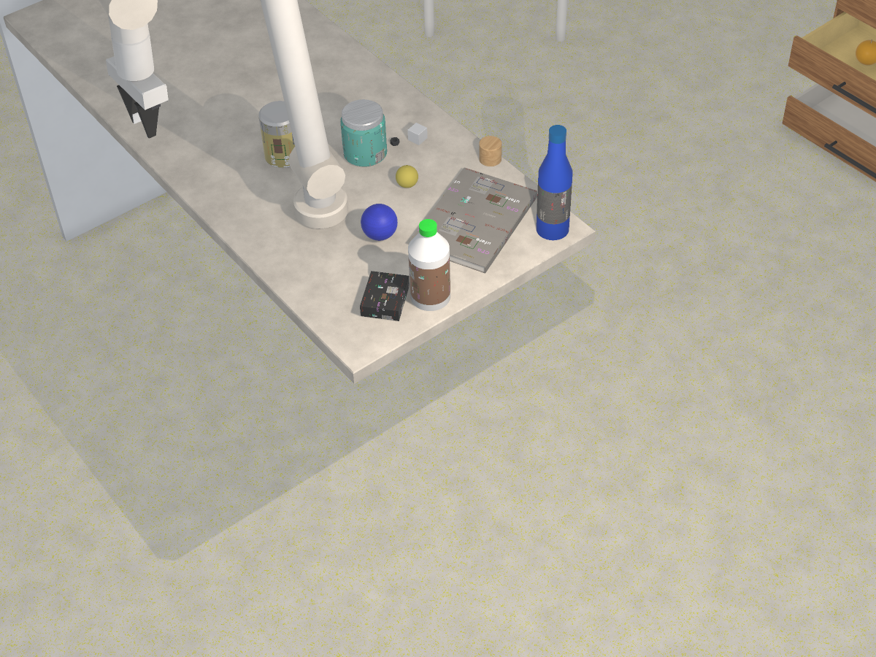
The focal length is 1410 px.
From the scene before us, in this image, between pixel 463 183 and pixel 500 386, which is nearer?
pixel 463 183

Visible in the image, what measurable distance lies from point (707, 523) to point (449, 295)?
2.840 ft

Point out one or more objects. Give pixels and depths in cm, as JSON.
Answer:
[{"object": "bottle", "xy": [554, 188], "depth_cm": 244.9}, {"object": "ball", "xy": [406, 176], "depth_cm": 261.3}]

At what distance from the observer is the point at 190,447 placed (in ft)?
10.142

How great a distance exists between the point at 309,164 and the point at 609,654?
3.628 feet

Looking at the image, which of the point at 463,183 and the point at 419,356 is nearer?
the point at 463,183

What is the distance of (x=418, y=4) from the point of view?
4.195 meters

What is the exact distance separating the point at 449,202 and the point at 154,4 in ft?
2.343

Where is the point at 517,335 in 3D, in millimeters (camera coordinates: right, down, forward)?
(187, 16, 3292)

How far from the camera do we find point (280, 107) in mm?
2640

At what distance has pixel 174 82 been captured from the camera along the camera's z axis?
287.8 centimetres

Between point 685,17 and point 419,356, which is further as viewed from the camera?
point 685,17

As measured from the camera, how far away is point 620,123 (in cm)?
380.1

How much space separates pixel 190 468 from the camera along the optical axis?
10.014ft

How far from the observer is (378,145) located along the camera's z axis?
2656mm

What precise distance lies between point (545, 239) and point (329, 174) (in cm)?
40.6

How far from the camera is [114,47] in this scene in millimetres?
2150

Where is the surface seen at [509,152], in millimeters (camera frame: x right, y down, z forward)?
(189, -466, 3730)
